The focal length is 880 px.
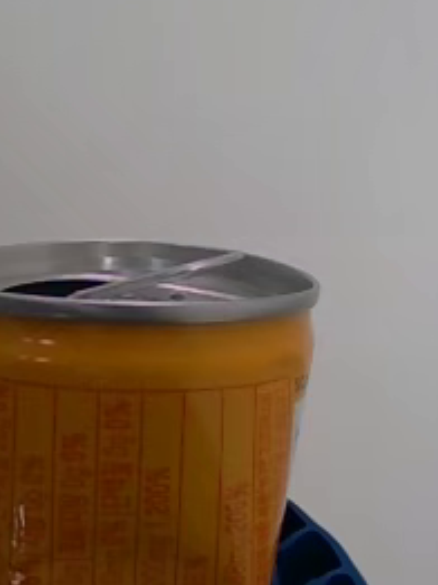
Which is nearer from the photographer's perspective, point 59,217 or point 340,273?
point 59,217

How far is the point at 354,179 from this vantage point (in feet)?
0.81

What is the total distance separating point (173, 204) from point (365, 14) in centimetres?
9.2

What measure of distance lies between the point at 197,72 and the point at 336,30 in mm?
50

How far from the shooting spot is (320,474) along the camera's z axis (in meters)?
0.22

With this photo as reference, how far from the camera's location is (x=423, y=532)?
0.23m

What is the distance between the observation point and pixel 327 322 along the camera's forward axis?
23.3 centimetres

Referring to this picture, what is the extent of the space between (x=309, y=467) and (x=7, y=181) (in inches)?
3.99

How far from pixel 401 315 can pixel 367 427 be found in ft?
0.11

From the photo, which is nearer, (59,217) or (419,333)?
(59,217)

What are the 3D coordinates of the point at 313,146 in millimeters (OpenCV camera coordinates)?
(26, -40, 242)

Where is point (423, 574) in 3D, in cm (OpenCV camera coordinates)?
(5.1, 7.1, 23.3)

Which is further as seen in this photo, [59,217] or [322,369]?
[322,369]

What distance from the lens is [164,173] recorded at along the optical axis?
218 millimetres

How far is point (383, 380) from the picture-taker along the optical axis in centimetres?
23.8

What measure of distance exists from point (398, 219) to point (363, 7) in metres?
0.07

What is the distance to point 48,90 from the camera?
207 mm

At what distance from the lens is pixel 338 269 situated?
9.39 inches

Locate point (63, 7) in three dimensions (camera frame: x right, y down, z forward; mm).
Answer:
(-39, -72, 213)

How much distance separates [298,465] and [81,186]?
0.09 meters

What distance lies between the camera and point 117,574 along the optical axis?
0.10m
